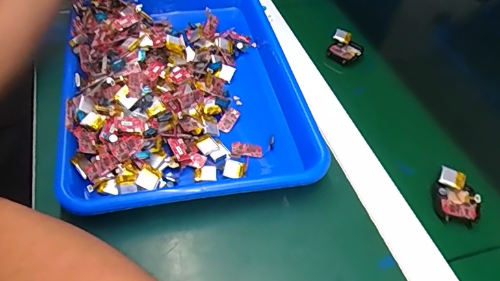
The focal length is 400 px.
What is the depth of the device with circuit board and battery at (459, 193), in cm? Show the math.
Opposite edges: (446, 166), (446, 222)
Real span ≈ 5.4 cm
Span in the image = 222 - 166 = 56 px
Depth = focal length * real span / span in the image = 400 * 5.4 / 56 = 38.6 cm
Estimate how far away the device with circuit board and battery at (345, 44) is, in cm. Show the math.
Opposite edges: (332, 37), (363, 53)
Real span ≈ 4.7 cm
Span in the image = sqrt((363 - 332)^2 + (53 - 37)^2) = 35 px
Depth = focal length * real span / span in the image = 400 * 4.7 / 35 = 53.7 cm
